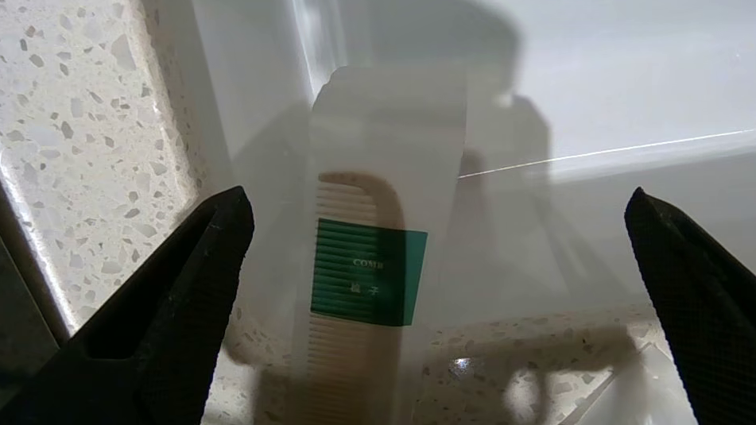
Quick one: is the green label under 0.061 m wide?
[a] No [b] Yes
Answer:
b
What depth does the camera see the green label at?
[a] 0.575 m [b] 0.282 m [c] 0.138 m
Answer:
c
